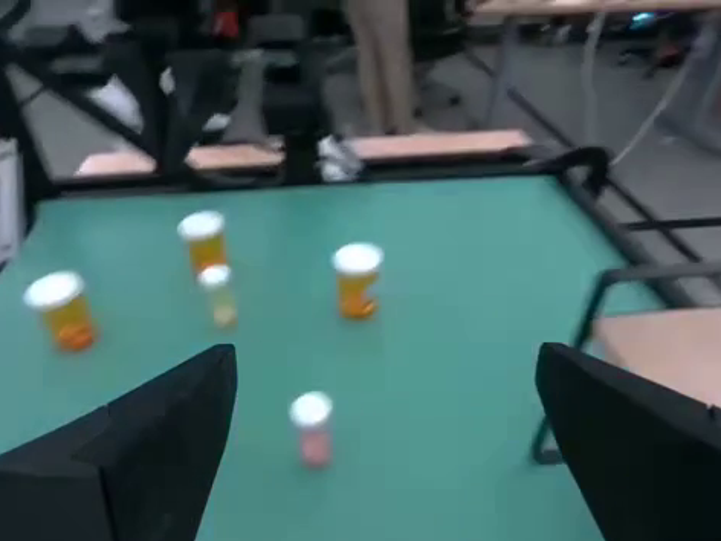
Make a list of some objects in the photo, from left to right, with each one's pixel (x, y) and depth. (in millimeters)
- small yellow vial: [58, 297]; 442 mm
- small yellow vial: [203, 233]; 519 mm
- pink vial white cap: [208, 223]; 530 mm
- small yellow vial: [214, 280]; 464 mm
- pink vial white cap: [310, 410]; 343 mm
- pink vial white cap: [353, 259]; 473 mm
- small yellow vial: [356, 266]; 465 mm

